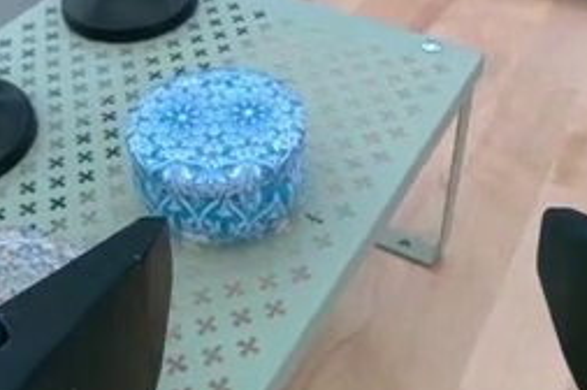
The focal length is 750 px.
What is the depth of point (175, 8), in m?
0.37
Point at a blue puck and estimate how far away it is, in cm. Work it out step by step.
Location: (216, 154)
Edge pixels: (128, 156), (305, 156)
Size in the image = 305 - 128 = 177 px
Actual size: about 5.8 cm
Depth = focal length * actual size / size in the image = 750 * 5.8 / 177 = 24.6 cm
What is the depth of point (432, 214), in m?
0.45
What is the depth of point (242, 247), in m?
0.27
